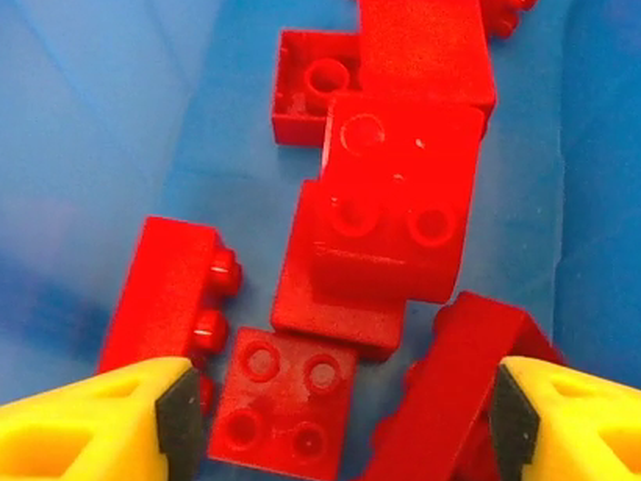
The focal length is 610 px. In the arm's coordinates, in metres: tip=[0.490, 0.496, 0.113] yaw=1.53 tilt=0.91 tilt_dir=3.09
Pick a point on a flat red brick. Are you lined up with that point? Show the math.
Flat red brick: at (280, 403)
Going straight down, the gripper lands at: (344, 410)
Offset right in the picture ≈ -0.016 m
Offset up in the picture ≈ 0.001 m
Picture right, in the arm's axes = (cos(yaw), sin(yaw)) = (cos(1.53), sin(1.53)) = (0.041, 0.999)
Picture up, in the arm's axes = (-sin(yaw), cos(yaw)) = (-0.999, 0.041)
Move = offset right × picture right + offset up × picture up = -0.016 × (0.041, 0.999) + 0.001 × (-0.999, 0.041) = (-0.002, -0.016) m
Goal = tip + move = (0.490, 0.496) + (-0.002, -0.016) = (0.488, 0.480) m
Distance to move = √((-0.002)² + (-0.016)²) = 0.016 m
Lined up (within 0.02 m)? 0.016 < 0.02, so yes
